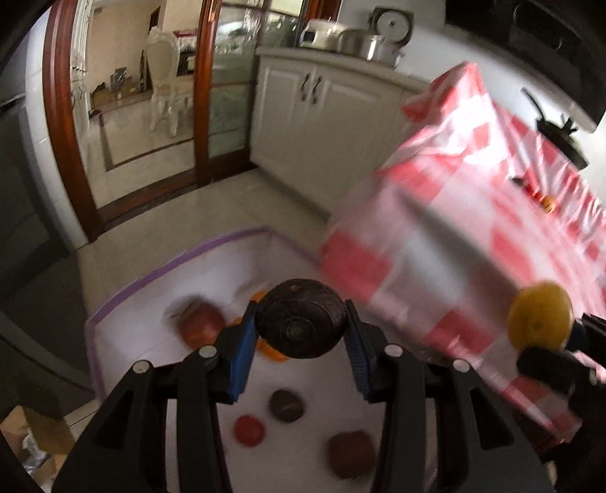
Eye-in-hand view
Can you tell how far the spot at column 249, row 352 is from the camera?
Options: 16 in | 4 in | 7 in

4 in

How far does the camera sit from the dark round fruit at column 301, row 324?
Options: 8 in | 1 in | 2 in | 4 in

4 in

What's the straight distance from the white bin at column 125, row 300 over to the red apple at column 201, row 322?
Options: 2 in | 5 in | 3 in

3 in

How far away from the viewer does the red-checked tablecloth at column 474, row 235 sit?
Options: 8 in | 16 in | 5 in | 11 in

5 in

